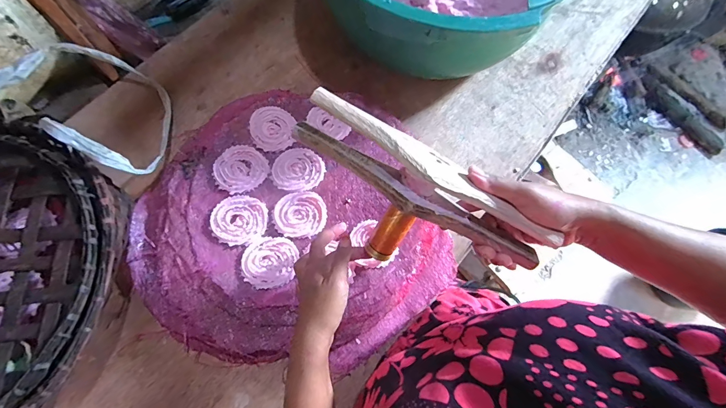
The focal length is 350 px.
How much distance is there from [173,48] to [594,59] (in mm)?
769

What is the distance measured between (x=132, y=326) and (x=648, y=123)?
2123 millimetres

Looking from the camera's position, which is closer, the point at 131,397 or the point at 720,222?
the point at 131,397

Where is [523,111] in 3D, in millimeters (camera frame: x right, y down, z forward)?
(277, -159, 609)

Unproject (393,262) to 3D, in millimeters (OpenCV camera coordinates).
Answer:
(42, 82, 491)

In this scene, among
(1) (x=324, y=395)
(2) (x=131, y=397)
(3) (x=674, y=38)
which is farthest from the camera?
(3) (x=674, y=38)

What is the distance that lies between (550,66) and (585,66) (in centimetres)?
6.1

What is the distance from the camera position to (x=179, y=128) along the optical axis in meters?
0.600

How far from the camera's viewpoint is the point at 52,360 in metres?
0.375

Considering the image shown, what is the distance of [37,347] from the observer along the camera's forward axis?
0.379 m

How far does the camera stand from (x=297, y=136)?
1.240 feet

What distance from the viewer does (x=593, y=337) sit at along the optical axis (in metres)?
0.248

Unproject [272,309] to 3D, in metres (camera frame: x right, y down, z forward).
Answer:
(-0.120, 0.140, 0.466)

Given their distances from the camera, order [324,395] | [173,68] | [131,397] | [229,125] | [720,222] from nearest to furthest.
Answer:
1. [324,395]
2. [131,397]
3. [229,125]
4. [173,68]
5. [720,222]

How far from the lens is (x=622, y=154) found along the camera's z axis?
5.389 ft

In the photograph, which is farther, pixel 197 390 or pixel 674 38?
pixel 674 38

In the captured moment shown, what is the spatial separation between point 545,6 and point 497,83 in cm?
19.1

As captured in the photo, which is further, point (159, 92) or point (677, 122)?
point (677, 122)

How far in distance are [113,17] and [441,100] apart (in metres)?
0.603

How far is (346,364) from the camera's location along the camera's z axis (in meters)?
0.464

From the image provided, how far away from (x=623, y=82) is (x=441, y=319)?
73.13 inches

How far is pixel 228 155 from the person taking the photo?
21.38 inches

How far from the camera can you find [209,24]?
66.8 cm
